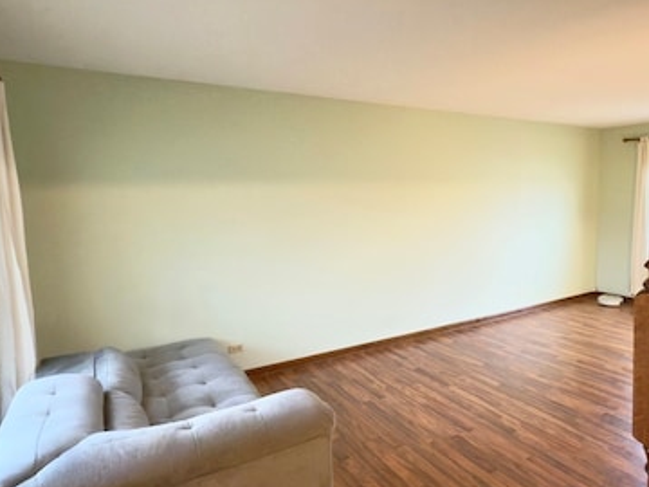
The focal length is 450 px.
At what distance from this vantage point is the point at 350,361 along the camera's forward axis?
3.96 m

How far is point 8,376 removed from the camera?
8.80 feet

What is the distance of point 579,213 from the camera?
528cm

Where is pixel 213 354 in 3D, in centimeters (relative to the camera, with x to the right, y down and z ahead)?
(-65, 70, 311)

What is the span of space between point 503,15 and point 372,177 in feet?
7.35

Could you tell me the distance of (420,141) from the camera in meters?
4.25

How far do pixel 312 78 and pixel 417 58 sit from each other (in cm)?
84

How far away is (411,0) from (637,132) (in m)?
4.55

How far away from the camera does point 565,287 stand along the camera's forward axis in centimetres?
533

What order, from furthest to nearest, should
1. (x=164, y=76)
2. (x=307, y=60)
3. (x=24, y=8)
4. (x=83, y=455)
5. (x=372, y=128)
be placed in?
(x=372, y=128) → (x=164, y=76) → (x=307, y=60) → (x=24, y=8) → (x=83, y=455)

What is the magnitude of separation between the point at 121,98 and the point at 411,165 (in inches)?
91.4

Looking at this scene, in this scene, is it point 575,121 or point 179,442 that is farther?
point 575,121

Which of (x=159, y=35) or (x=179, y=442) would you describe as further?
(x=159, y=35)

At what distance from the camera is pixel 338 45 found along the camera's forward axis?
245cm

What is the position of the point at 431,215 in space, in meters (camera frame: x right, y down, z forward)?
(1.10, -0.28, 4.36)

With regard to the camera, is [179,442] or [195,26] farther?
[195,26]

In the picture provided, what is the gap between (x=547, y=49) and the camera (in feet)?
7.59

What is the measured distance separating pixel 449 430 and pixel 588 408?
3.22ft

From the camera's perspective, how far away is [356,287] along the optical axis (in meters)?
4.11

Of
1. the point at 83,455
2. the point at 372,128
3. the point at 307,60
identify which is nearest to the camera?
the point at 83,455

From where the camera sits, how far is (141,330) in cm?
349

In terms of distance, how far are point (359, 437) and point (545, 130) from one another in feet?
13.3

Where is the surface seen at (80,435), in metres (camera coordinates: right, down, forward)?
(-0.77, 0.63, 1.71)
